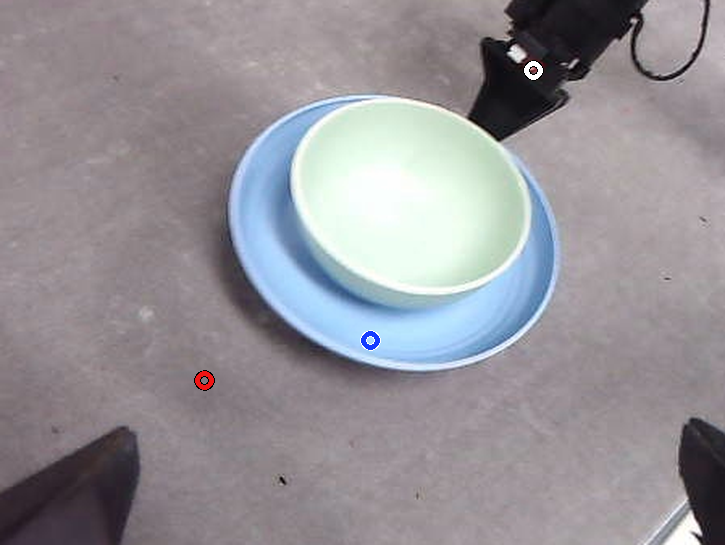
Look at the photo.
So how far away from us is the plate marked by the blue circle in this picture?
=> Approx. 43.9 cm.
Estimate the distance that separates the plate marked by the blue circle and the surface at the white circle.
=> Approx. 21.8 cm.
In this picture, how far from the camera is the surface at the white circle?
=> Approx. 49.4 cm.
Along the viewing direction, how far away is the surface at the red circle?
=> Approx. 43.3 cm.
